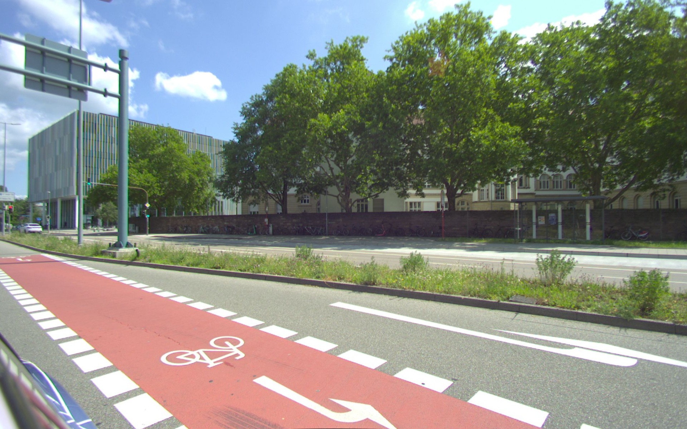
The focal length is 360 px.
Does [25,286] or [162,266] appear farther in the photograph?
[162,266]

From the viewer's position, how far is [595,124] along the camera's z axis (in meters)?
21.8

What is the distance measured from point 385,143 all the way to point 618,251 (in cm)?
1454

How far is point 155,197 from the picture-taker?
179 ft

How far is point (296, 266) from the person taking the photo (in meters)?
8.15

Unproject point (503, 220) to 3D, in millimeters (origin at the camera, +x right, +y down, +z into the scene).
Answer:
(13285, 522, 28758)

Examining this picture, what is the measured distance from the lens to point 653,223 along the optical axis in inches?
1011

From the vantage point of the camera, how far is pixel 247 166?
1361 inches

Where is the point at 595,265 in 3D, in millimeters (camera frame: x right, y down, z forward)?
(9314, 1823, 12893)

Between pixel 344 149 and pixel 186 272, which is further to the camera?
pixel 344 149

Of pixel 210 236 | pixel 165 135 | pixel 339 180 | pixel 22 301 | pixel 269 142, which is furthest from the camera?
pixel 165 135

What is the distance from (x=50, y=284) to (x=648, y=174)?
4221 cm

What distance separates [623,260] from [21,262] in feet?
74.7

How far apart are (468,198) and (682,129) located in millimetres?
38139

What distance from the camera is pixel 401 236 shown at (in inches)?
1250

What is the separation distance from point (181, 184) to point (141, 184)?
18.2 feet

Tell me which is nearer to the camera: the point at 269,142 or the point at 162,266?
the point at 162,266

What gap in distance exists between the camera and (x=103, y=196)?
5046cm

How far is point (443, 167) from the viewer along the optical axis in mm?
25150

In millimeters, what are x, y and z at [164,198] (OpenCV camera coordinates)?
(-27479, -2274, 56328)

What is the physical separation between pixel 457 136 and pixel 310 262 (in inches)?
1019

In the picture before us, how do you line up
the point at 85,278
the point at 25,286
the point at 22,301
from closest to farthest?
the point at 22,301
the point at 25,286
the point at 85,278

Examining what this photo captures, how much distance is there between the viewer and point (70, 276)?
947cm
